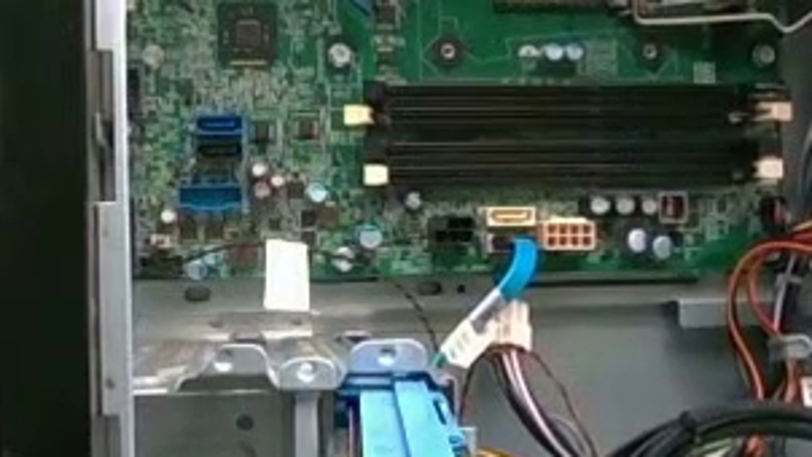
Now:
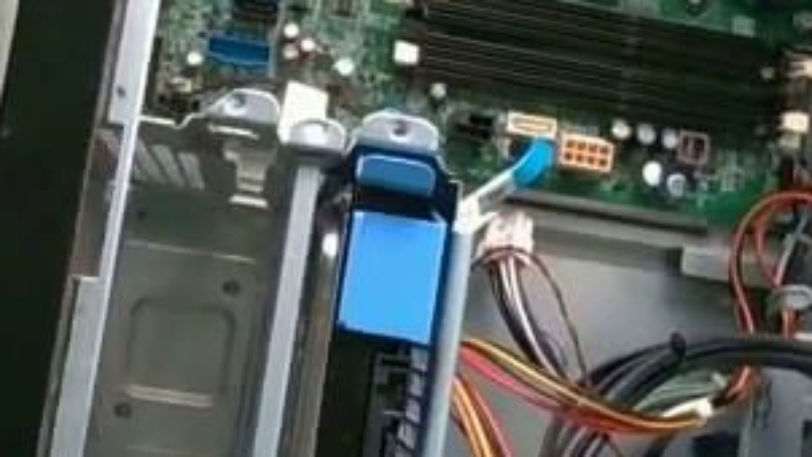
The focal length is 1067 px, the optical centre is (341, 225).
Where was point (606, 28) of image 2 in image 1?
[568, 103]
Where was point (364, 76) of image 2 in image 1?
[338, 195]
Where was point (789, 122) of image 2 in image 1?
[763, 169]
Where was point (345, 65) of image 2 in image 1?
[317, 191]
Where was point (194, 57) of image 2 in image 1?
[168, 214]
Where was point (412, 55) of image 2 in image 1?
[382, 175]
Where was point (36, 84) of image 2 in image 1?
[27, 402]
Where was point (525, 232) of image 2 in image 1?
[521, 321]
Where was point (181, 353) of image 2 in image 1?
out of view
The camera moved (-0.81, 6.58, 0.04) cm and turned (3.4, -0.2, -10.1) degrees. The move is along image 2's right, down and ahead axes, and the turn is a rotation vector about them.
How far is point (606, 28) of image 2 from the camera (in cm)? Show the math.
In image 1: (568, 103)
Lens distortion: small
Without the rotation = (568, 103) rotated by (-3.4, 0.2, 10.1) degrees = (583, 208)
Shift in y = 208 - 28 = 180 px
Pixels from centre = 208 - 225 = -17 px
Depth = (focal length * move down - pixels from centre * move ahead) / shift = (1067 * 6.58 - (-17) * 0.04) / 180 = (7020.86 - (-0.68)) / 180 = 7021.54 / 180 = 39.0 cm
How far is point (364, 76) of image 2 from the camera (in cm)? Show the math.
In image 1: (338, 195)
Lens distortion: small
Without the rotation = (338, 195) rotated by (-3.4, 0.2, 10.1) degrees = (341, 258)
Shift in y = 258 - 76 = 182 px
Pixels from centre = 258 - 225 = 33 px
Depth = (focal length * move down - pixels from centre * move ahead) / shift = (1067 * 6.58 - 33 * 0.04) / 182 = (7020.86 - 1.32) / 182 = 7019.54 / 182 = 38.6 cm
